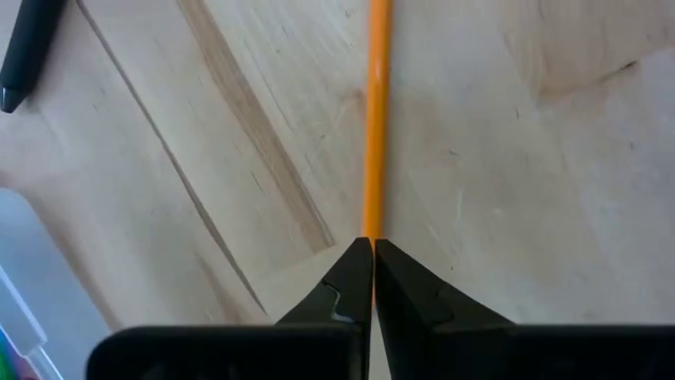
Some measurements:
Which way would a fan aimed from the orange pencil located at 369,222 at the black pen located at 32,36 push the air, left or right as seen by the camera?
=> Left
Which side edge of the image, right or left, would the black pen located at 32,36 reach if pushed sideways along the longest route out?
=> Right
